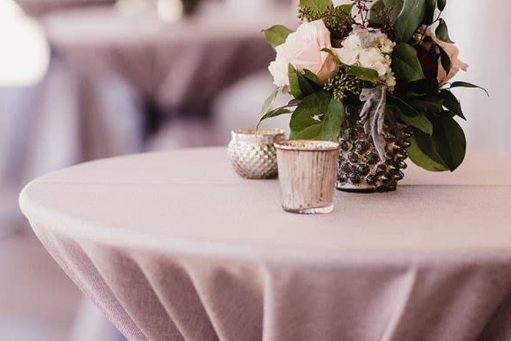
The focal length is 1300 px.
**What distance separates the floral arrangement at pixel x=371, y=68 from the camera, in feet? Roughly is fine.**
approximately 5 ft

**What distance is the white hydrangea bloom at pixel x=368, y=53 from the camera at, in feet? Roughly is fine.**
approximately 5 ft

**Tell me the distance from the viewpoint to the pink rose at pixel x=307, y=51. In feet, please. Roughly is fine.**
approximately 5 ft

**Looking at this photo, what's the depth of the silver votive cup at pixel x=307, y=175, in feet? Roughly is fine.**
approximately 4 ft

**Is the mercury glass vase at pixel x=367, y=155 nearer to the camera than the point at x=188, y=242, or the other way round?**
the point at x=188, y=242

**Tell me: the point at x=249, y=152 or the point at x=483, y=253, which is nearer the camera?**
the point at x=483, y=253

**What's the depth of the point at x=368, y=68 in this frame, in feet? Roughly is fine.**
approximately 5 ft

